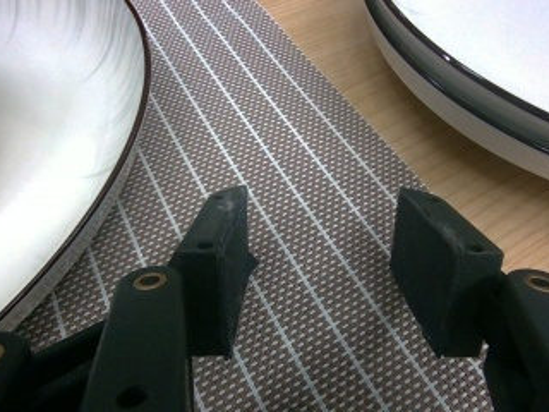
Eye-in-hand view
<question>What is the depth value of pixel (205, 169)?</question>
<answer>About 12.7 cm.</answer>
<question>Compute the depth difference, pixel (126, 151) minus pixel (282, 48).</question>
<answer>About -6.5 cm.</answer>
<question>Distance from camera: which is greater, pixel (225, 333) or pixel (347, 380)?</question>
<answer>Pixel (347, 380).</answer>
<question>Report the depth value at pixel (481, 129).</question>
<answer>About 9.7 cm.</answer>
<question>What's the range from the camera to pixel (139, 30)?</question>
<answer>About 11.5 cm.</answer>
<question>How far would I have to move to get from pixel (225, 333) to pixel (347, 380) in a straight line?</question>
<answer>About 4.0 cm.</answer>
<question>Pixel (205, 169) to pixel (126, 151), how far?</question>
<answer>About 3.7 cm.</answer>
